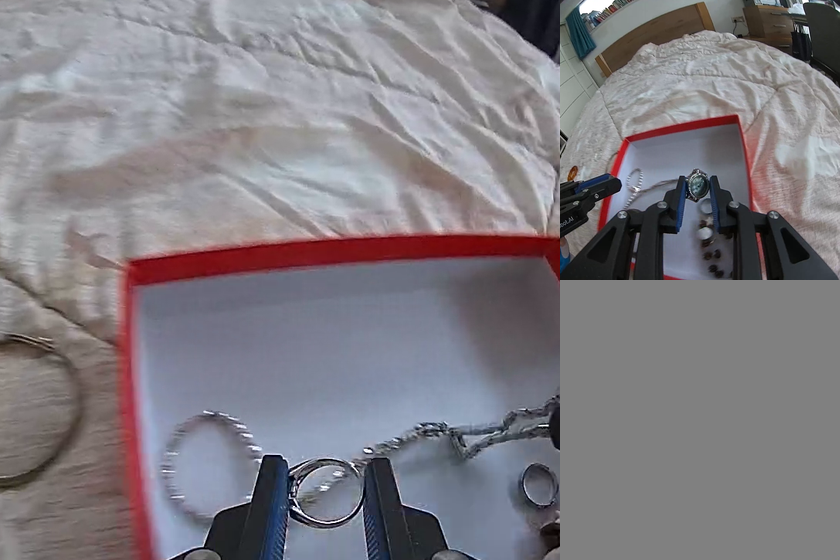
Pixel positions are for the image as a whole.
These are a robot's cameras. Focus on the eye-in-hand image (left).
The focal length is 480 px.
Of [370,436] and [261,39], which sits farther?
[261,39]

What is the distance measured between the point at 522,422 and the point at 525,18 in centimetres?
155.7

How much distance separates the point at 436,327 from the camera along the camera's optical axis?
0.21 m

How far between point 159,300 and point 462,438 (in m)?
0.14

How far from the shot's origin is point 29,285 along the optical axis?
8.09 inches

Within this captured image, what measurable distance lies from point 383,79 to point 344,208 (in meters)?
0.18

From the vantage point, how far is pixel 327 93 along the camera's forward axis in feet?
1.12

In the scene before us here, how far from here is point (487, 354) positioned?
0.21 metres

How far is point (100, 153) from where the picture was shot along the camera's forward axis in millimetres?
268

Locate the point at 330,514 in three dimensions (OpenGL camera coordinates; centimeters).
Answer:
(1.7, -8.4, -15.6)

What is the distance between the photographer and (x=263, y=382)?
0.19 metres

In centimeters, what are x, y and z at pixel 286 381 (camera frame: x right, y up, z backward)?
(0.3, -4.1, -18.8)

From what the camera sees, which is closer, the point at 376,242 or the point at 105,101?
the point at 376,242

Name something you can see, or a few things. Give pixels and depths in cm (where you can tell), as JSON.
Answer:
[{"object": "thin silver ring", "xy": [329, 504]}, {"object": "red cardboard box", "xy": [130, 364], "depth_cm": 15.3}]

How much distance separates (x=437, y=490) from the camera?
0.541 feet

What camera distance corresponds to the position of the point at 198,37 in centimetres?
41.6

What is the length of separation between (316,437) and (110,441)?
0.08 metres

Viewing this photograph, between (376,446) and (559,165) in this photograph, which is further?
(559,165)
